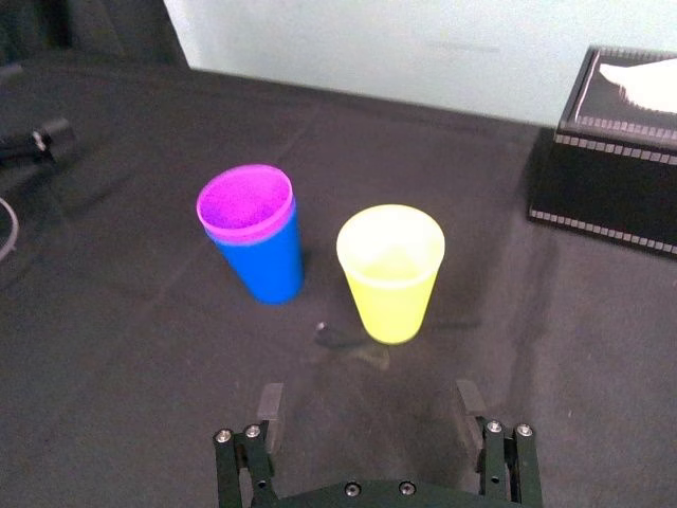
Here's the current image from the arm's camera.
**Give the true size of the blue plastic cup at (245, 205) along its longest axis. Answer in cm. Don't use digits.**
Ten centimetres

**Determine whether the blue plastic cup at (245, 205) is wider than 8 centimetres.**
No

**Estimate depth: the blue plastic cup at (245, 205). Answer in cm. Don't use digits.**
Thirty-one centimetres

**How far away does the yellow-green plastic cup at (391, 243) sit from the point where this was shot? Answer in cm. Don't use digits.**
Twenty-eight centimetres

